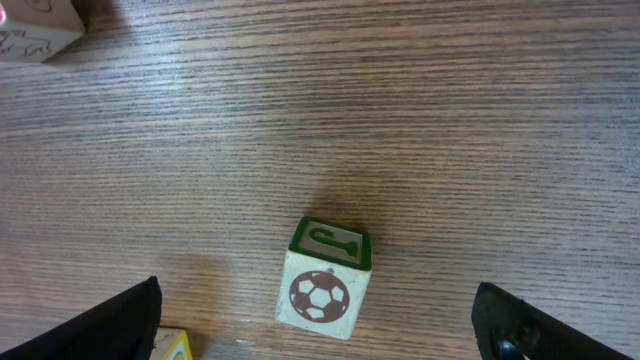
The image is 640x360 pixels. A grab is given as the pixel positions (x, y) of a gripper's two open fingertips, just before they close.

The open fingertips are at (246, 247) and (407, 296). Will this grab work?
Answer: Yes

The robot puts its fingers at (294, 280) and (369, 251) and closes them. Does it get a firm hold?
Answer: No

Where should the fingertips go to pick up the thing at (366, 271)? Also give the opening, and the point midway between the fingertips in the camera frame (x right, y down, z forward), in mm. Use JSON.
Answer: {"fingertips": [[268, 245], [390, 278]], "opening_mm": 52, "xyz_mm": [5, 34, 134]}

